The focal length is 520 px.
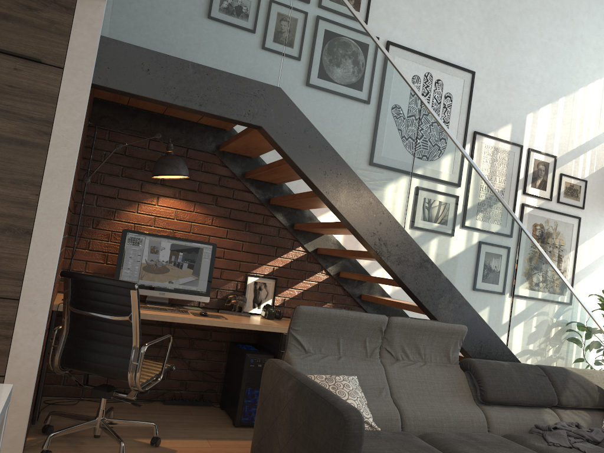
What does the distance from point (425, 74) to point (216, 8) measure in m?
2.60

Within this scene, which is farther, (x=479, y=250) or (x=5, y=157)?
(x=479, y=250)

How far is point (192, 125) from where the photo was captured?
4.19m

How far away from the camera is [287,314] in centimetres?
450

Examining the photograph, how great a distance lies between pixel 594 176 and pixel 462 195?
122 inches

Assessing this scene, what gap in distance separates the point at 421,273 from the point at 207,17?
84.1 inches

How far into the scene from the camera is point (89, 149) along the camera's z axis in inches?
153

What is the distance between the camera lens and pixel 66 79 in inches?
102

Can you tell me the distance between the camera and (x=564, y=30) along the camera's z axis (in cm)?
580

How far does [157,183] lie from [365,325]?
1983mm

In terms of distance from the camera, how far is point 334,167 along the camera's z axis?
3344 millimetres

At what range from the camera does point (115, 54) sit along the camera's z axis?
2.83 metres

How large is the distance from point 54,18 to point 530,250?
3.54 meters

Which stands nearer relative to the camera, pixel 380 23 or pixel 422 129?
pixel 422 129

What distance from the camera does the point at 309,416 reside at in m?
2.41

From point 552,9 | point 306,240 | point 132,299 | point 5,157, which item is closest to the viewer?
point 5,157

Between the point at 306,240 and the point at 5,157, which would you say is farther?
the point at 306,240

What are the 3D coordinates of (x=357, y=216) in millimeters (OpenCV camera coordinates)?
(359, -63, 3405)

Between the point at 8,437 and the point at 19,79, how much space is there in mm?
1710

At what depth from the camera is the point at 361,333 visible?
328 cm

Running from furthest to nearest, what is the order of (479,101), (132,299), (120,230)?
(479,101) → (120,230) → (132,299)

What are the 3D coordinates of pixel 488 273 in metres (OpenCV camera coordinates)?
(1.38, 0.35, 3.88)

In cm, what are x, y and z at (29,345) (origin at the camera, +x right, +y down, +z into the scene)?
(-132, 58, 252)
